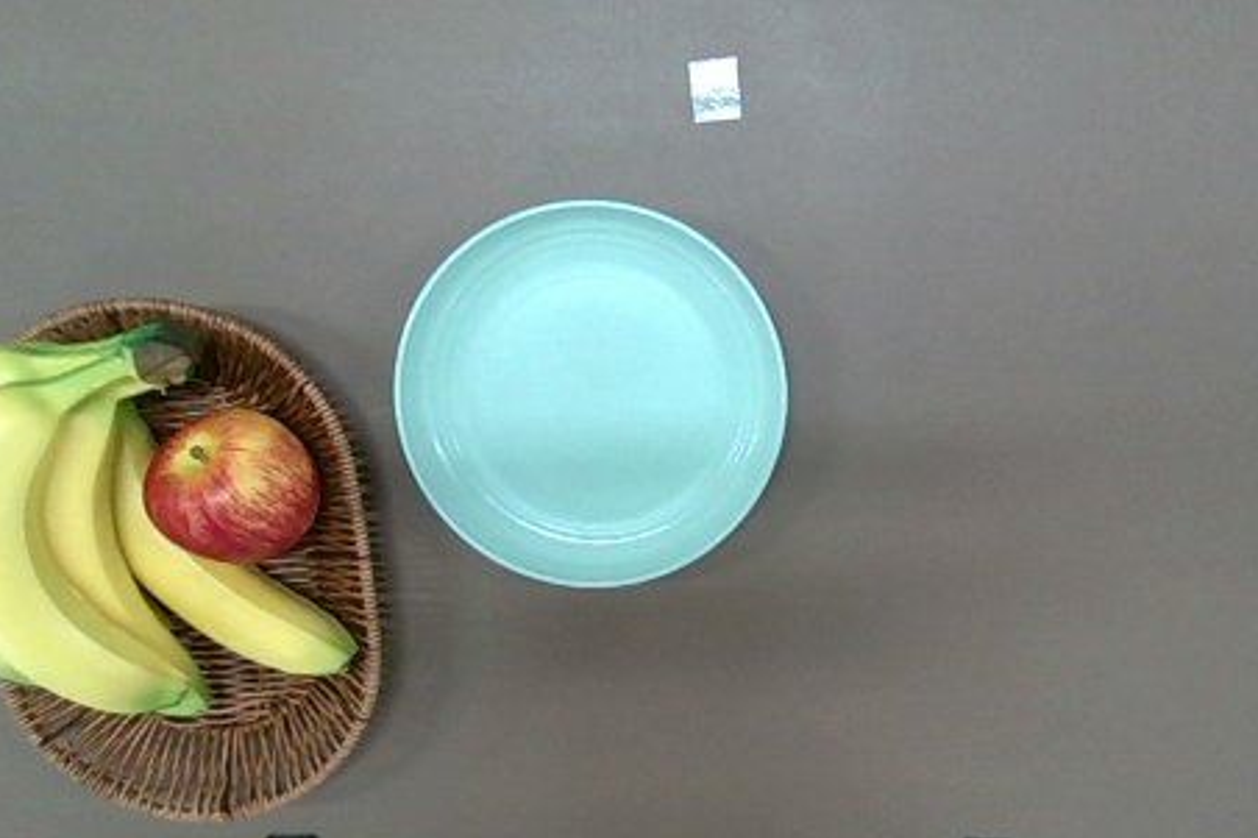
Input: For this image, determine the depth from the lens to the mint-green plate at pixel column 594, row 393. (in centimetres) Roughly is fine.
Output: It's roughly 57 centimetres from the lens.
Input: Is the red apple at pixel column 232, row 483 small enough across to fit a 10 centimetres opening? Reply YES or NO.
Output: YES
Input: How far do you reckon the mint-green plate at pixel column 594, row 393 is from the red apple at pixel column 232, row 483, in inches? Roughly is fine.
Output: That's roughly 7 inches.
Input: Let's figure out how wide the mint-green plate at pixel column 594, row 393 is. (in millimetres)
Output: About 200 millimetres, judging by the image.
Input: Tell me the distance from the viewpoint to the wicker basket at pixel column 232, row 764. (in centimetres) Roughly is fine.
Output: The depth is 59 centimetres.
